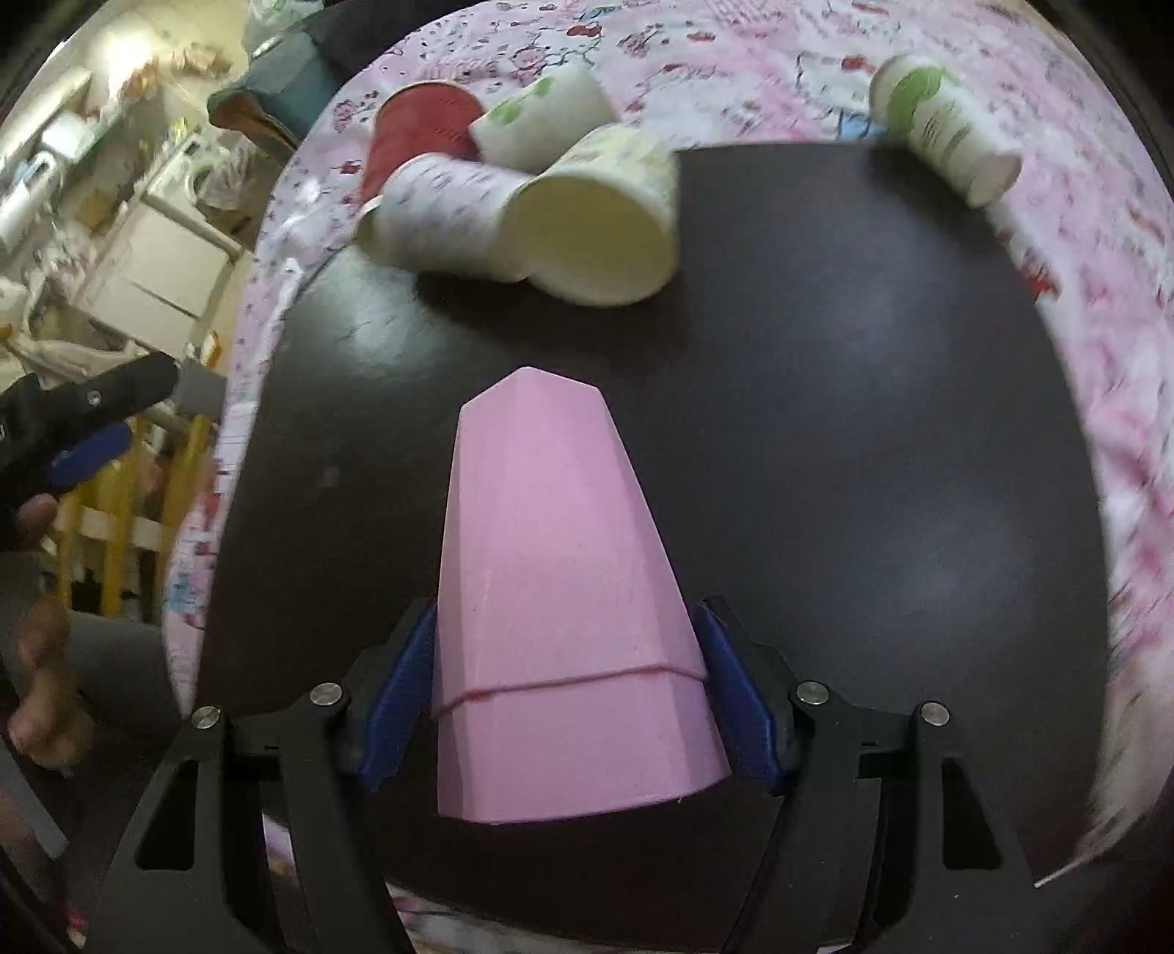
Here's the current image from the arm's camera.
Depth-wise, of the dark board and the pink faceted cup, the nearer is the pink faceted cup.
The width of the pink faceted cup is 6 cm.
